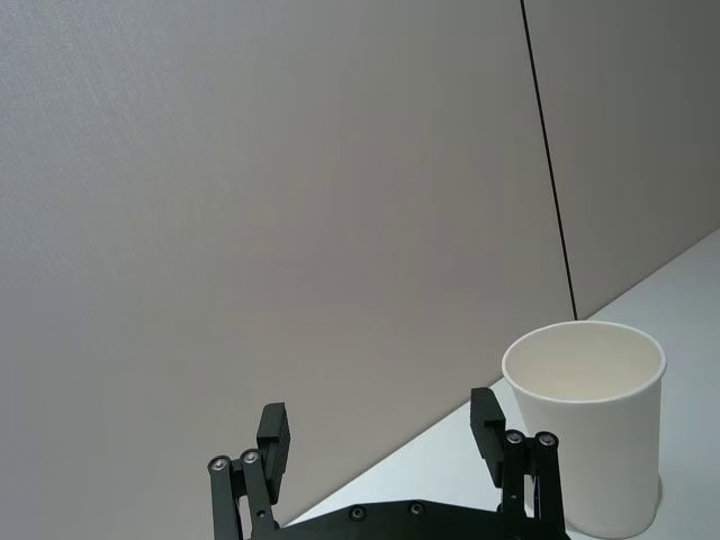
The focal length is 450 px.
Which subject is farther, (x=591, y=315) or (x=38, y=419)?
(x=591, y=315)

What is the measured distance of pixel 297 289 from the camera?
33.6 cm

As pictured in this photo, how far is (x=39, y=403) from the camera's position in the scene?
263mm

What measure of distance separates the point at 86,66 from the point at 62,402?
0.658ft

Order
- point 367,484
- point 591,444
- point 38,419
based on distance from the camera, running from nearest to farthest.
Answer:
point 591,444 < point 38,419 < point 367,484

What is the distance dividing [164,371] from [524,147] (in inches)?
14.60

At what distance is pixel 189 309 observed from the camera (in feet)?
0.982

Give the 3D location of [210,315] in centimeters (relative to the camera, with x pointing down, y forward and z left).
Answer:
(3.6, 30.7, 10.5)

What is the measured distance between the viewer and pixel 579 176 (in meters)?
0.476

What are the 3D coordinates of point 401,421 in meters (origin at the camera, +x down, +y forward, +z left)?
(0.143, 0.401, -0.036)

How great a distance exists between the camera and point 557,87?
440 mm

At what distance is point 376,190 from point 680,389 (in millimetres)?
304

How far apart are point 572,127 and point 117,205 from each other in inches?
16.85

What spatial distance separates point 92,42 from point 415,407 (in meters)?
0.366

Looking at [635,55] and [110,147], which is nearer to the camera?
[110,147]

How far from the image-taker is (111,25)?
0.257 metres

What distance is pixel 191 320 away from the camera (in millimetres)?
301

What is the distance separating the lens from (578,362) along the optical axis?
0.286 metres

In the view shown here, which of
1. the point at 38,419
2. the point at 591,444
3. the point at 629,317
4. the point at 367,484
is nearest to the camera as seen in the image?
the point at 591,444

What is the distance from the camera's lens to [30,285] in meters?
0.253

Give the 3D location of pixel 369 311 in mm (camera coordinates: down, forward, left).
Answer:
(40, 370, -6)

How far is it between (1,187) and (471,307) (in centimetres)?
36.5

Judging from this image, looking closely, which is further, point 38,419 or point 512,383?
point 38,419
